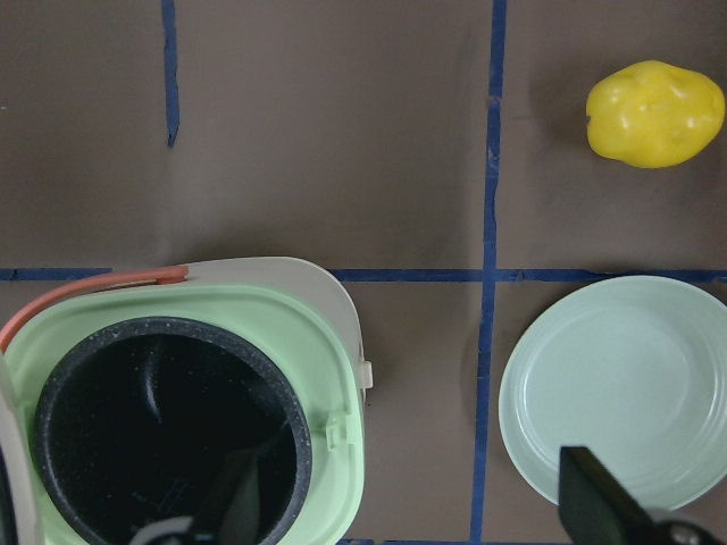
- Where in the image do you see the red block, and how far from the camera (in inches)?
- I don't see any red block in this image.
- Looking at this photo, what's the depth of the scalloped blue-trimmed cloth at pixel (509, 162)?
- This photo doesn't show any scalloped blue-trimmed cloth.
